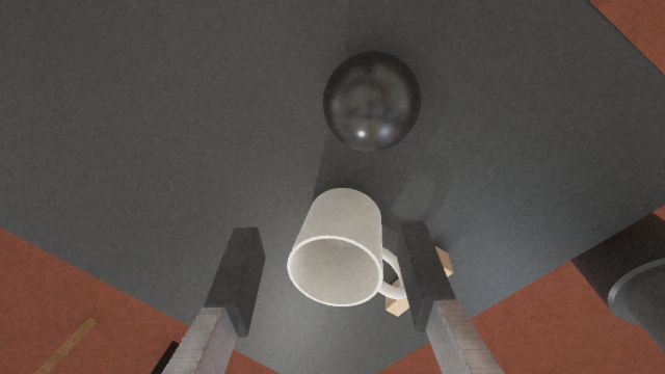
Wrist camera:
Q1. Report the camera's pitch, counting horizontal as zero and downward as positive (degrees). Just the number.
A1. 59

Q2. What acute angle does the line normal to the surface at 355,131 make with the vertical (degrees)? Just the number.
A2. 23

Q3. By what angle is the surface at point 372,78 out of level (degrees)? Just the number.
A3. 38

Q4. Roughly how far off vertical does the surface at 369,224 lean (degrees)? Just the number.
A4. 1

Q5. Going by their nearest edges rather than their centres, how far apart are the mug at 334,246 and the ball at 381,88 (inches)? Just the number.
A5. 2.2

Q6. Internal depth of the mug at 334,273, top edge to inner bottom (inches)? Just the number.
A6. 2.8

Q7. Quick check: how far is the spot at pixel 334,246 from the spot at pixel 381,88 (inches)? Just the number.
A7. 7.3

